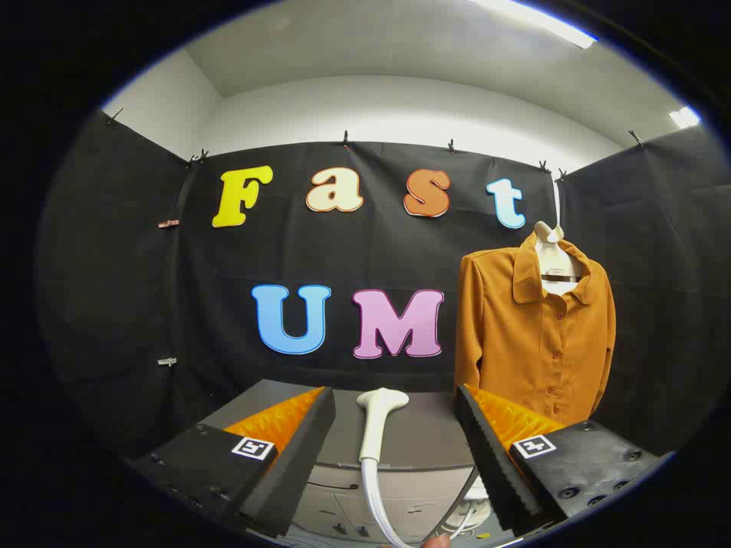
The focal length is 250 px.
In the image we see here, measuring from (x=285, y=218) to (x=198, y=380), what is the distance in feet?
3.127

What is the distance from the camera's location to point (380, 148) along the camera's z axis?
1048 millimetres

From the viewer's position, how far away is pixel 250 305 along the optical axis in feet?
3.065

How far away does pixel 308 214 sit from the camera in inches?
39.03

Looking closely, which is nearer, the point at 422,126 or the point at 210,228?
the point at 210,228

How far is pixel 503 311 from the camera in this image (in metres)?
0.430

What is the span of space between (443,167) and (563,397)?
1146 mm

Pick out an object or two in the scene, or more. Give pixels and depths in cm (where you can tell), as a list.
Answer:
- hanger [556, 262]
- orange button-up shirt [533, 335]: 41.2 cm
- grey table [415, 434]: 38.1 cm

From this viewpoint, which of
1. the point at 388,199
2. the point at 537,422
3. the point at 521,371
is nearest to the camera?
the point at 537,422

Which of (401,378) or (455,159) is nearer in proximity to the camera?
(401,378)

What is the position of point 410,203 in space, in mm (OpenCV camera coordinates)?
(185, -352, 1029)

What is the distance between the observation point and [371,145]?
3.434 ft

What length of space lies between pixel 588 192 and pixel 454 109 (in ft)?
3.077

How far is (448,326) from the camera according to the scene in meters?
0.963

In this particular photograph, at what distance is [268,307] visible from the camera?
36.90 inches

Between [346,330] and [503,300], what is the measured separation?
25.84 inches

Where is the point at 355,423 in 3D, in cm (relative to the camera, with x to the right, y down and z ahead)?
(-3.3, 35.3, 43.0)

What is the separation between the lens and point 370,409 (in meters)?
0.451
